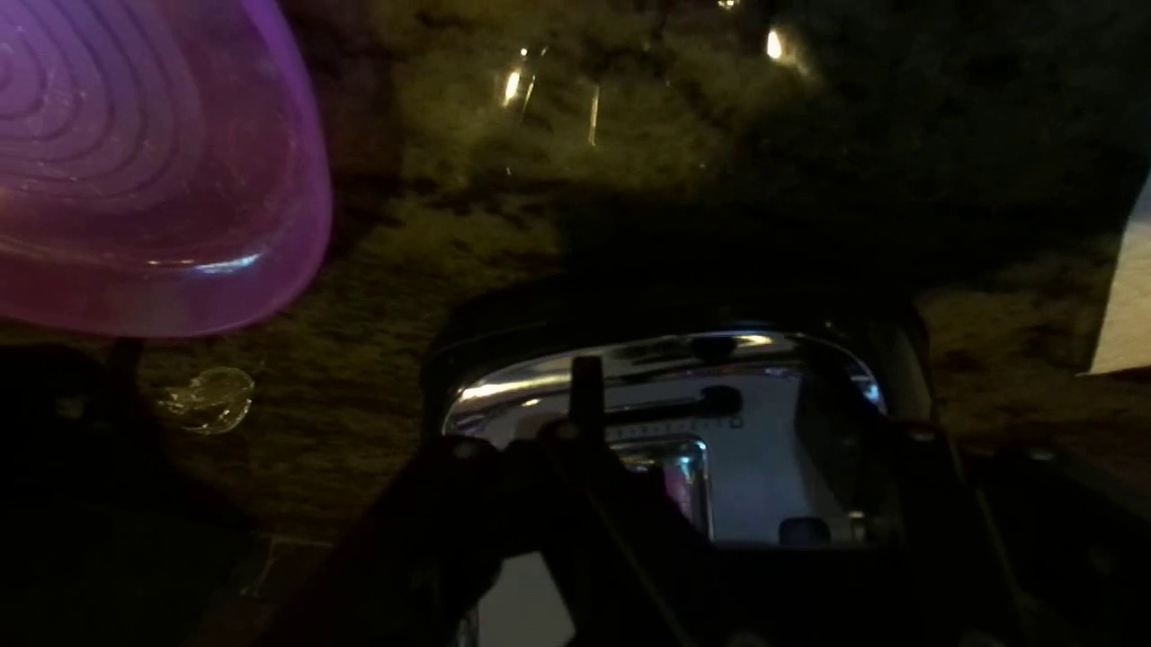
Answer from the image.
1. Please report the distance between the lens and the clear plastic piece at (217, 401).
Judging by eye, the clear plastic piece at (217, 401) is 0.306 metres from the camera.
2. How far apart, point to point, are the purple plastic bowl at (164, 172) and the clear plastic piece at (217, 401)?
The purple plastic bowl at (164, 172) and the clear plastic piece at (217, 401) are 0.162 metres apart.
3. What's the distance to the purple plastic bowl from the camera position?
The camera depth at the purple plastic bowl is 0.175 metres.
